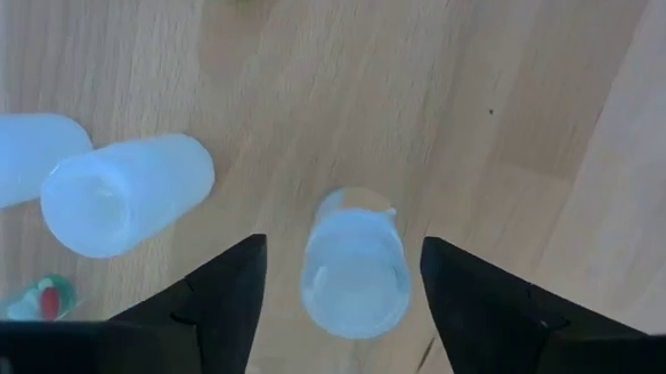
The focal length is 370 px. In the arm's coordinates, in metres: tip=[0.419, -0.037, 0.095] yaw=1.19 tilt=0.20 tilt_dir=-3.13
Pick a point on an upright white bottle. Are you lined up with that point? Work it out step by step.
Upright white bottle: at (355, 271)
Going straight down, the gripper lands at: (346, 254)
Offset right in the picture ≈ 0.002 m
Offset up in the picture ≈ -0.003 m
Picture right, in the arm's axes = (cos(yaw), sin(yaw)) = (cos(1.19), sin(1.19)) = (0.372, 0.928)
Picture up, in the arm's axes = (-sin(yaw), cos(yaw)) = (-0.928, 0.372)
Move = offset right · picture right + offset up · picture up = 0.002 · (0.372, 0.928) + (-0.003) · (-0.928, 0.372) = (0.004, 0.001) m
Target = tip + move = (0.419, -0.037) + (0.004, 0.001) = (0.423, -0.036) m
Distance to move = √(0.004² + 0.001²) = 0.004 m
Lined up (within 0.02 m)? 0.004 < 0.02, so yes
